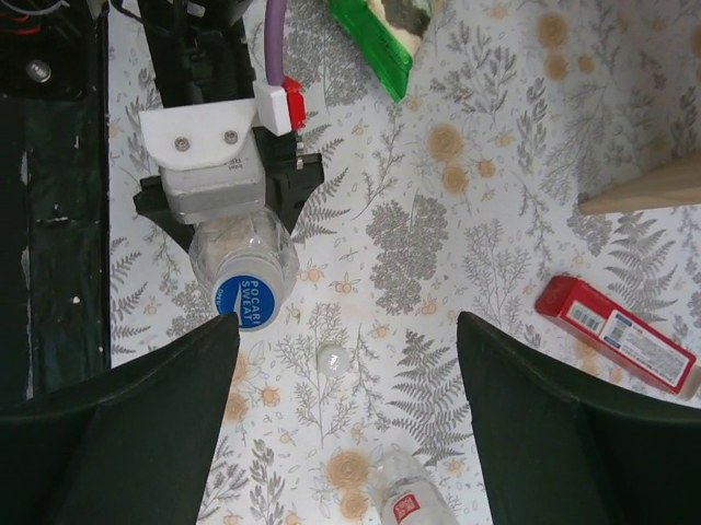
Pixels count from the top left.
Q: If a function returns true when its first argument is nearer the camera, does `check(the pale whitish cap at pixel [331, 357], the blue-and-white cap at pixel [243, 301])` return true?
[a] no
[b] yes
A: [a]
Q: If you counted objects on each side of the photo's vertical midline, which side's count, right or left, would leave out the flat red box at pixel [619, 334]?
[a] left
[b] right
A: [a]
